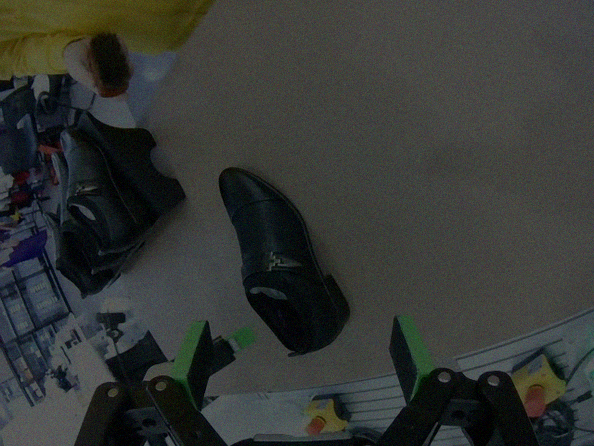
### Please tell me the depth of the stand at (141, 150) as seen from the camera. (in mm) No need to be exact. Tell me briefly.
Around 545 mm.

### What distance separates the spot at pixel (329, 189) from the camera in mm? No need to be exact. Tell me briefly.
The camera is 413 mm from the spot at pixel (329, 189).

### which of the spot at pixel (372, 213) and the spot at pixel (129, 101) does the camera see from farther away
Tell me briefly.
The farther one is the spot at pixel (129, 101).

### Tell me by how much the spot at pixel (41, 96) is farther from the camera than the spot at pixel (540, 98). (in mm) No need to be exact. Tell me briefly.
by 2043 mm

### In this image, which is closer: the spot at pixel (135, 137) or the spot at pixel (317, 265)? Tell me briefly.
The nearer one is the spot at pixel (317, 265).

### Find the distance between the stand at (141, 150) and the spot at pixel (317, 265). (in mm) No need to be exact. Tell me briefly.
I get 374 mm.

